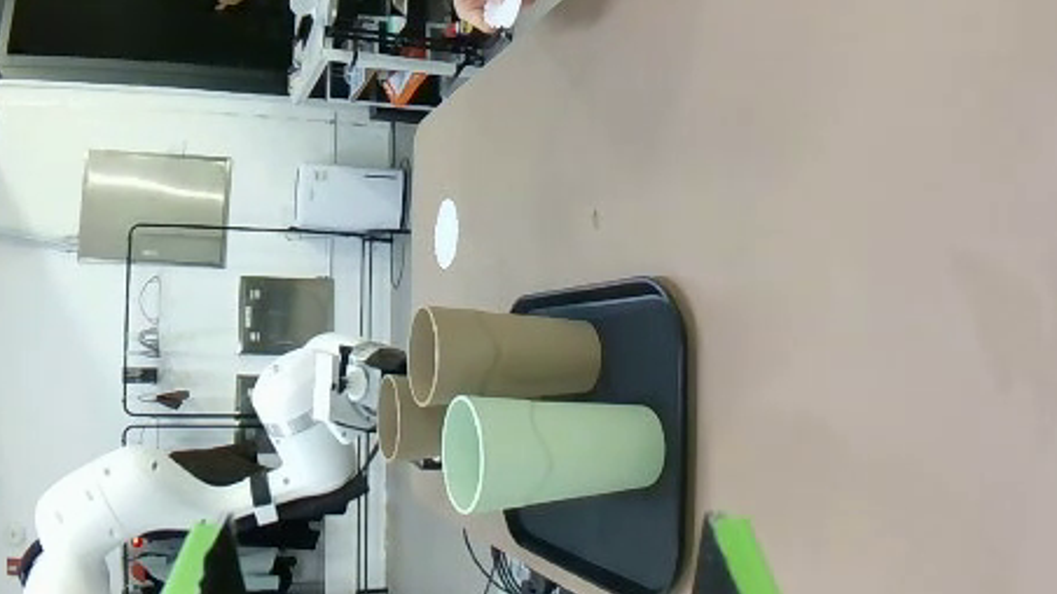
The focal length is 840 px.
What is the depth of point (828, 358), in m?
0.467
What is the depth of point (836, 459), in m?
0.455
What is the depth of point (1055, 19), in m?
0.303
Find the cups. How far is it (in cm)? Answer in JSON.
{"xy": [569, 454], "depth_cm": 59.9}
